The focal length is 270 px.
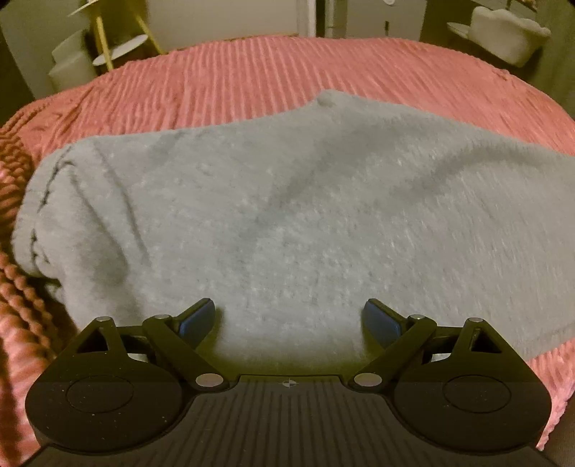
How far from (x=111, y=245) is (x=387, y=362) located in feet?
0.647

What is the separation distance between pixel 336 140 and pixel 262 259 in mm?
127

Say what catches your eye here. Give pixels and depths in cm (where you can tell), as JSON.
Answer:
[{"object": "pink ribbed bedspread", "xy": [272, 72], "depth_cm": 30.4}, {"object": "yellow-legged side table", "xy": [127, 48]}]

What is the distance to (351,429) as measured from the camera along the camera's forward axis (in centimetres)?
4.4

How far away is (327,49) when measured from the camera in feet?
1.100

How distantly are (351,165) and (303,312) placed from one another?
12.7 cm

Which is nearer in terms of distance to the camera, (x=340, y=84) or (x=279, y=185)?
(x=279, y=185)

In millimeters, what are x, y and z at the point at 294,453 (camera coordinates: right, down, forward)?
(1, 41, 39)

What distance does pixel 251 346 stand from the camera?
0.161m

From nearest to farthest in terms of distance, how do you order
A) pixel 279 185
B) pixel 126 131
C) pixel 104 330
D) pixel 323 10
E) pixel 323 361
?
pixel 104 330 → pixel 323 361 → pixel 279 185 → pixel 126 131 → pixel 323 10

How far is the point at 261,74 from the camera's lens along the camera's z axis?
302mm

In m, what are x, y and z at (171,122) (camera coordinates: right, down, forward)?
(-0.144, -0.139, 0.276)

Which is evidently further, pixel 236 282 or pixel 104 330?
pixel 236 282

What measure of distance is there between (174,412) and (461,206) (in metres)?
0.239

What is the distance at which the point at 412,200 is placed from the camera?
0.201 m

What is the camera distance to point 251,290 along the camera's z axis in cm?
17.8

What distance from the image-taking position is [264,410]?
0.165 ft

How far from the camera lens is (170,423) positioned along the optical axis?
0.139 ft
